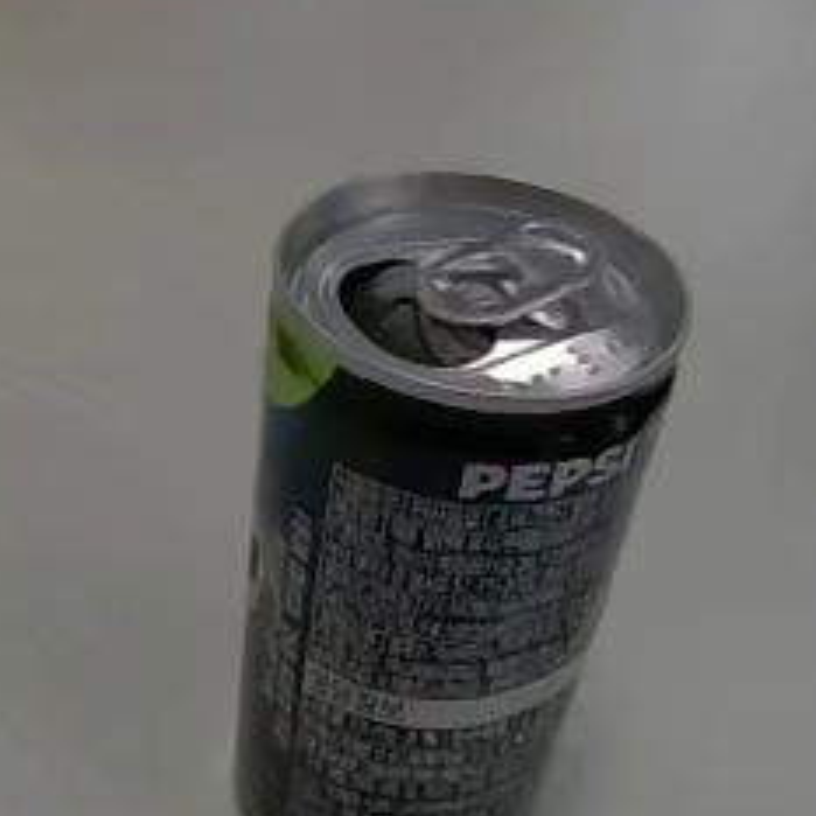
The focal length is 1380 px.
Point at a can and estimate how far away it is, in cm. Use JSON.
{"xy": [460, 541], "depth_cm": 16.6}
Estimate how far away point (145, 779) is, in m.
0.24
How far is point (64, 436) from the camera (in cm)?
30.6
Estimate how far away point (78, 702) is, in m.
0.25
